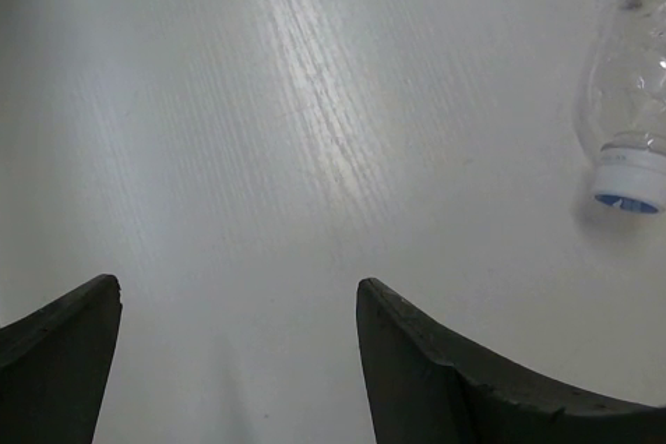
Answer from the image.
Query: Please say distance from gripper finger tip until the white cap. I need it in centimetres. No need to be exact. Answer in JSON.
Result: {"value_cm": 19}
